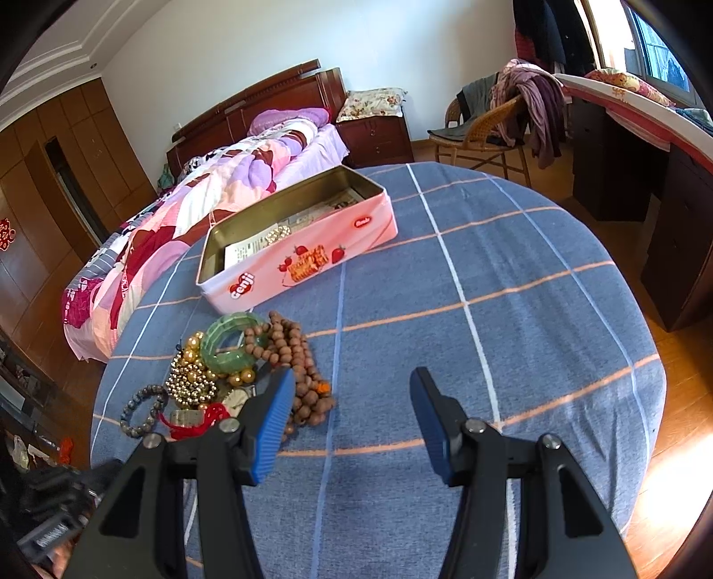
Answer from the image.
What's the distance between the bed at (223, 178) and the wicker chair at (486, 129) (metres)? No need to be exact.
1.02 m
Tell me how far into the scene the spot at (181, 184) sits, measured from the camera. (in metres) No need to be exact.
1.11 m
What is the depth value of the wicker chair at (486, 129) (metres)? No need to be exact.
0.80 m
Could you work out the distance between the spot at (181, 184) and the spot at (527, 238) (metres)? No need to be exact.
1.47 m
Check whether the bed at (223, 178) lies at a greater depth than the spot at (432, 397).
yep
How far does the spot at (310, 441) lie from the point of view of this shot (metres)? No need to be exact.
0.14 m
